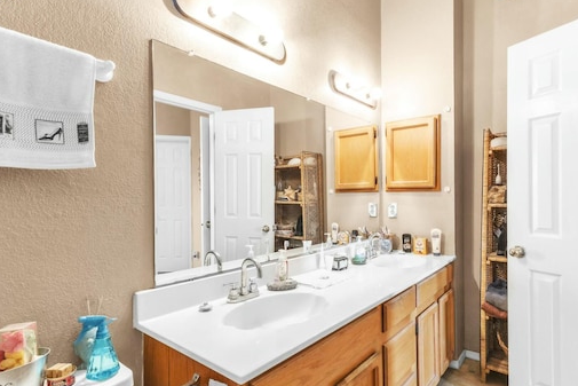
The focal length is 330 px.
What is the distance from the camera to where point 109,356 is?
3.21 ft

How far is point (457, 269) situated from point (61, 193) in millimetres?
2362

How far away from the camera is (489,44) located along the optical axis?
2344mm

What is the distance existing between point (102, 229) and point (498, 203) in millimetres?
2161

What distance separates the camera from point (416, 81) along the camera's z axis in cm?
247

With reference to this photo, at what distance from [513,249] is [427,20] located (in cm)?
173

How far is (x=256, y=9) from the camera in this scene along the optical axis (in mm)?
1646

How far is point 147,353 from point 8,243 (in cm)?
55

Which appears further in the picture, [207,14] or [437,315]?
[437,315]

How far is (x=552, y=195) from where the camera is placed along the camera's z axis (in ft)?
5.19

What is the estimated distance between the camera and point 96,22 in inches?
43.9

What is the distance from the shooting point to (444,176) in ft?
7.63

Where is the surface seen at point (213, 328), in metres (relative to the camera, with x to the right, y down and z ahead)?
(-0.25, 0.45, 1.11)

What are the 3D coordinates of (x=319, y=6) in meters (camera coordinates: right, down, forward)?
(0.19, -1.14, 2.06)

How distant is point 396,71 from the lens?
8.47 ft

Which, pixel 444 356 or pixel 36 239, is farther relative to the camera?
pixel 444 356

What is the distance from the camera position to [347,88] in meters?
2.27

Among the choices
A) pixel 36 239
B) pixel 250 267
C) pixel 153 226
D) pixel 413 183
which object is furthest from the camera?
pixel 413 183

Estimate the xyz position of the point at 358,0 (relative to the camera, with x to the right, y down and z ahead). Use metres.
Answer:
(0.51, -1.39, 2.42)

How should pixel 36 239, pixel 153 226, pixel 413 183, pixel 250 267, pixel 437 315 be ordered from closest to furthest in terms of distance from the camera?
pixel 36 239, pixel 153 226, pixel 250 267, pixel 437 315, pixel 413 183

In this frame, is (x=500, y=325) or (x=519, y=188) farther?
(x=500, y=325)

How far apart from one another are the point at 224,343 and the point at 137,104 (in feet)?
2.82

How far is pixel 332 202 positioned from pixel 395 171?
0.64 m
